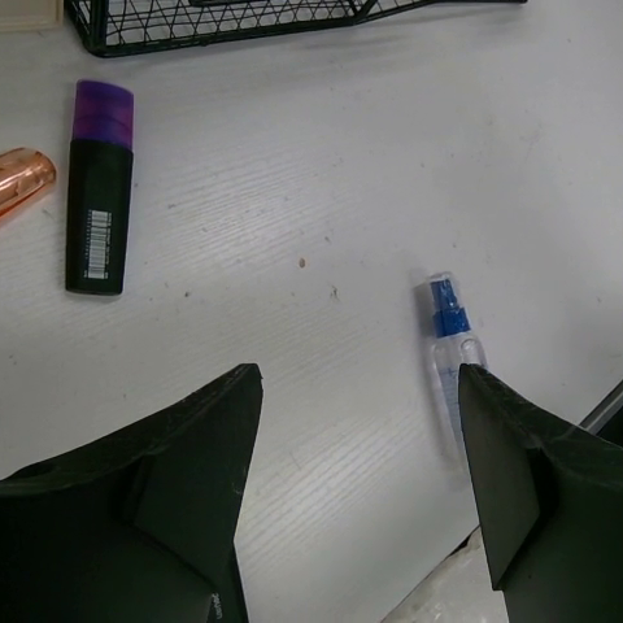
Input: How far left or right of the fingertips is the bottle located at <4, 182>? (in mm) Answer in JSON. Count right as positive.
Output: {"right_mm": -159}
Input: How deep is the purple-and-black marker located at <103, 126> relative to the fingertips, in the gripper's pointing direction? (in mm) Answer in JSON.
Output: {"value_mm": 146}
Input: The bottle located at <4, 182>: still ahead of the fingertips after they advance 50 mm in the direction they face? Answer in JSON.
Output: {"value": true}
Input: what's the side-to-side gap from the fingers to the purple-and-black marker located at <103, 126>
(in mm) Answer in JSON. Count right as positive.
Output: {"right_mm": -126}
